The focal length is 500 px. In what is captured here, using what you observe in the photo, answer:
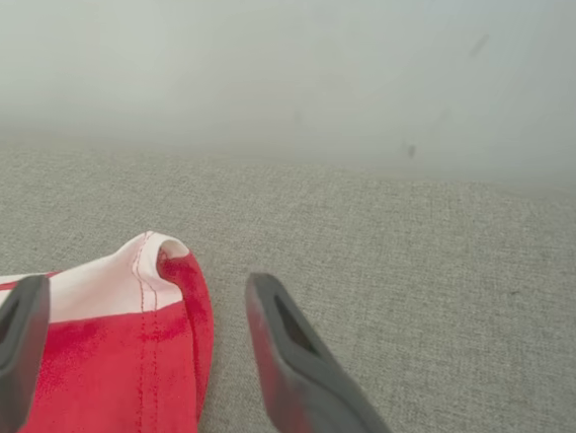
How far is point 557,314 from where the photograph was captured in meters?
0.169

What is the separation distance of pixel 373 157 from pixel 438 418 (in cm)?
27.9

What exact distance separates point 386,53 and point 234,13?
102 millimetres

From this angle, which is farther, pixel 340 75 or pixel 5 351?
pixel 340 75

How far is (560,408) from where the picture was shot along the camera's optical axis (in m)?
0.147

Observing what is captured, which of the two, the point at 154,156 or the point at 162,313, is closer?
the point at 162,313

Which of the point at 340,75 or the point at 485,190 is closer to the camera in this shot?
the point at 485,190

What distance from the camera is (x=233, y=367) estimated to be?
15.9 cm

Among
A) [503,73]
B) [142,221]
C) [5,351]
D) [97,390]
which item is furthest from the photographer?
[503,73]

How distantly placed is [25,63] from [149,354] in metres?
0.383

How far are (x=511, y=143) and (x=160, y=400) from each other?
0.307 metres

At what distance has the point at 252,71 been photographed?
0.381 m

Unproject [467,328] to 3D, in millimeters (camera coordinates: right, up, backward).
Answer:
(53, -35, -166)

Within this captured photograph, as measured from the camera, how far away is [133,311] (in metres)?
0.161

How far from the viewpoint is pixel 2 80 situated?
44.7 centimetres

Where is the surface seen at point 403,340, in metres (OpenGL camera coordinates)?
(0.035, -0.039, -0.164)

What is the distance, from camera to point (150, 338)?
154 mm

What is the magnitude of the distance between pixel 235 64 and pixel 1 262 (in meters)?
0.238

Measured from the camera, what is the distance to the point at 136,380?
0.468ft

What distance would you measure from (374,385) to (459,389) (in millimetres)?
23

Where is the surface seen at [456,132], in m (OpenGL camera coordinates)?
(0.108, 0.054, -0.375)

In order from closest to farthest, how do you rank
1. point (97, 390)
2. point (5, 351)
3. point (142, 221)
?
point (5, 351), point (97, 390), point (142, 221)

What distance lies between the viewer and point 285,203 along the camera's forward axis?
0.217 metres
